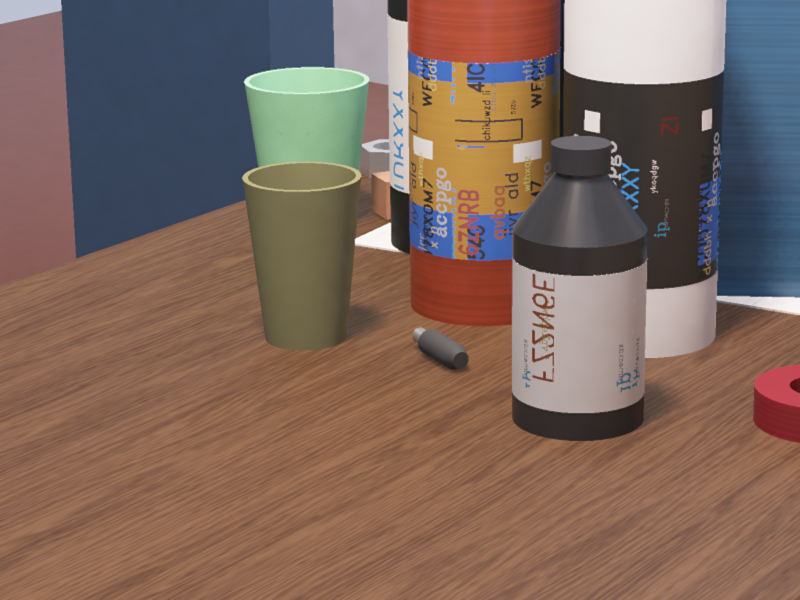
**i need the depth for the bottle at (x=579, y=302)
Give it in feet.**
3.6 ft.

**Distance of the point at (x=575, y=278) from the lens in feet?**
3.6 ft.

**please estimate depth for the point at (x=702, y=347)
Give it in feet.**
4.1 ft.

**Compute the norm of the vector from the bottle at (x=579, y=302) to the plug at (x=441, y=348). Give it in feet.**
0.5 ft.

